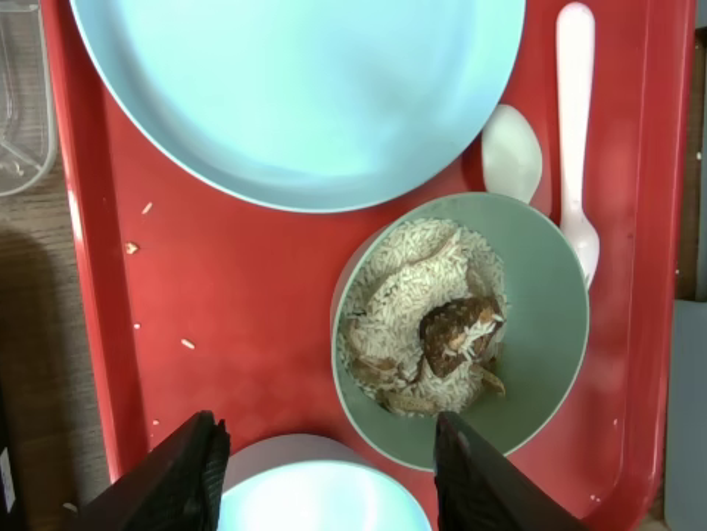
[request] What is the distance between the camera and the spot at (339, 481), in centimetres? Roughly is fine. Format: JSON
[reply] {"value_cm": 24}
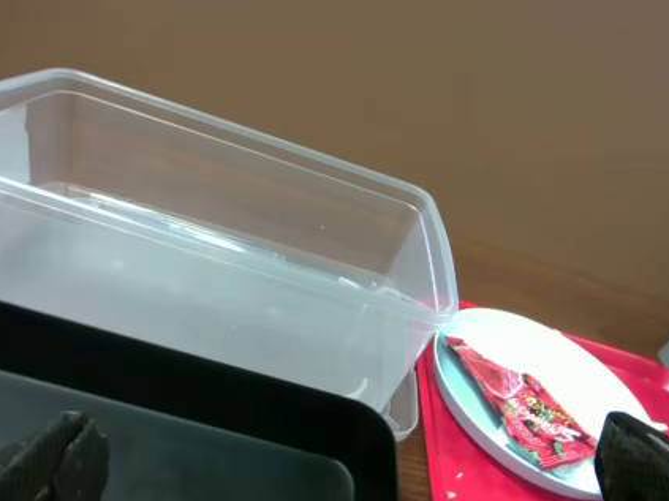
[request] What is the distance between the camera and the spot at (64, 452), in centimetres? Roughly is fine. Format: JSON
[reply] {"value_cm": 8}
